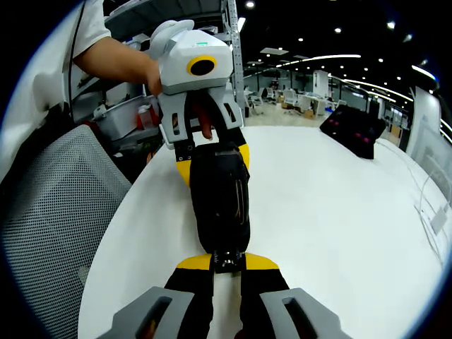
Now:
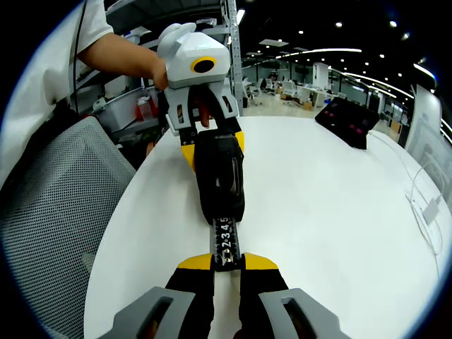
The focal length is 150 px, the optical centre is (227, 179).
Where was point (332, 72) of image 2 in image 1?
[332, 79]
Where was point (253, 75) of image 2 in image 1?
[254, 84]
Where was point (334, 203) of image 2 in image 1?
[346, 221]
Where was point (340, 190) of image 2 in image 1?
[351, 206]
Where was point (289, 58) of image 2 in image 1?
[289, 67]
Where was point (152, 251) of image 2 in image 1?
[146, 278]
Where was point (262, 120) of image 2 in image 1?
[265, 130]
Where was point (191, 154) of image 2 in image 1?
[187, 172]
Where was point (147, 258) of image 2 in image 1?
[141, 286]
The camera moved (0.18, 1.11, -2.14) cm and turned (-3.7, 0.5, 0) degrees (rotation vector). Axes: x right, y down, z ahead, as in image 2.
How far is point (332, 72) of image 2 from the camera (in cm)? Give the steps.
Match in image 1: (332, 79)
Lens distortion: too large to triangulate
Estimated depth ≈ 320.3 cm
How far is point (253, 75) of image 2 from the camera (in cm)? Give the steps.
Match in image 1: (254, 84)
Lens distortion: too large to triangulate
Estimated depth ≈ 447.6 cm
